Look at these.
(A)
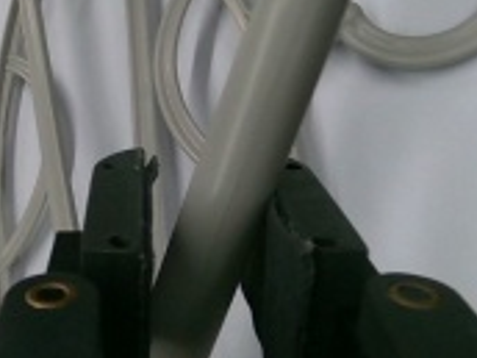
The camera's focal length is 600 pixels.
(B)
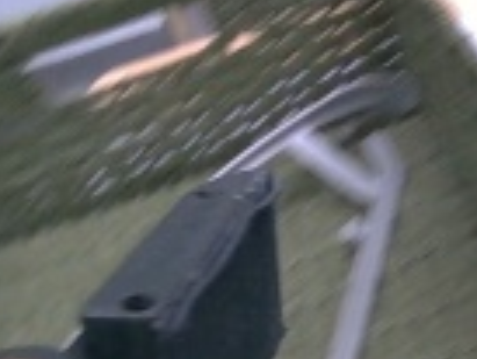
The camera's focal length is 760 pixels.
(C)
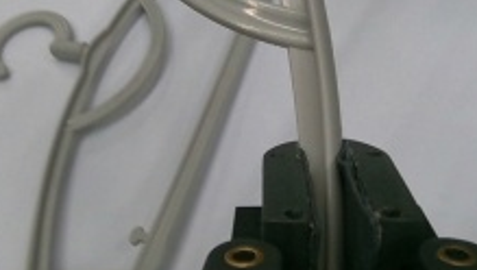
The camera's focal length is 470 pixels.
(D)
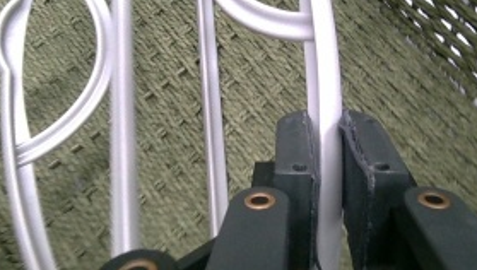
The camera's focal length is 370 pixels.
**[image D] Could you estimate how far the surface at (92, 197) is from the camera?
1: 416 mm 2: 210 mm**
2

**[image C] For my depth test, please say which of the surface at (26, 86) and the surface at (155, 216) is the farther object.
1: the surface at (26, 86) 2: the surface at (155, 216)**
1

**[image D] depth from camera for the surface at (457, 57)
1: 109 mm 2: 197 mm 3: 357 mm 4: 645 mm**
2

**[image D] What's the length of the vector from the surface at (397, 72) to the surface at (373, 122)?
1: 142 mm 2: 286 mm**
1

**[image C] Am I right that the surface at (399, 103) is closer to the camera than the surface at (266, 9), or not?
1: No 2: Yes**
1

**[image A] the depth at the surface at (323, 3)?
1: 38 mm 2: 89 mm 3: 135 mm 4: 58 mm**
2

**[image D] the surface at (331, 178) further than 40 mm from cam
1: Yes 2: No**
1

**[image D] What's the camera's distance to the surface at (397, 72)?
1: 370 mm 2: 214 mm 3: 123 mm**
2

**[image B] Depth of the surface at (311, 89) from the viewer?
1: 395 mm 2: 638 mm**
1

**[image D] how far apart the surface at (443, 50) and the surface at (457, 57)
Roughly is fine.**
9 mm

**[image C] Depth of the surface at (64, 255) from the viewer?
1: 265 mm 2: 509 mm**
1

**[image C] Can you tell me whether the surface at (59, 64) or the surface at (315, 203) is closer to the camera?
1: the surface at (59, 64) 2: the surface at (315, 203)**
2

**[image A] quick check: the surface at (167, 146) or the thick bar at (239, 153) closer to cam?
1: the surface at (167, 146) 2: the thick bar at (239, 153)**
2

